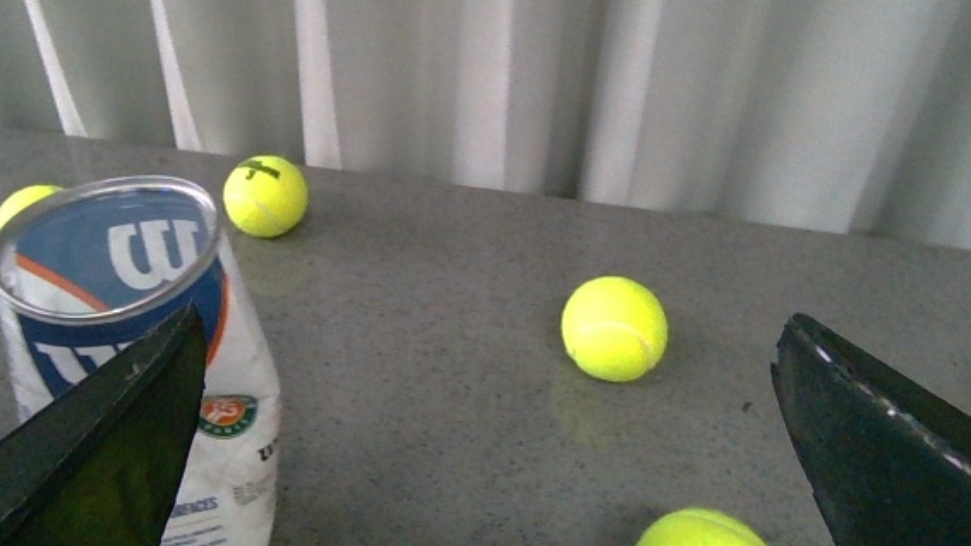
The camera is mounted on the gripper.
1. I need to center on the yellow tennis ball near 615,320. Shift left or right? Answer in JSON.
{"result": "right"}
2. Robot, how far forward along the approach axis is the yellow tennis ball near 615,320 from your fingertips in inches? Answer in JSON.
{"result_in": 9.9}
